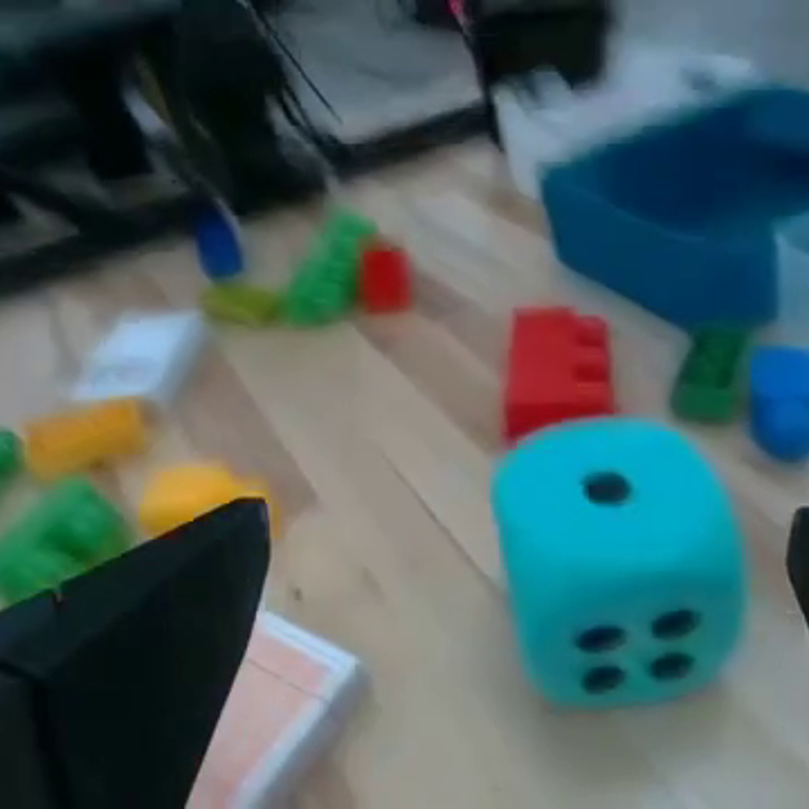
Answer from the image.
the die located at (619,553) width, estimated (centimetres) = 8
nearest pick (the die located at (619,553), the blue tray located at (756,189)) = die
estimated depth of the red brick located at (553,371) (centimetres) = 40
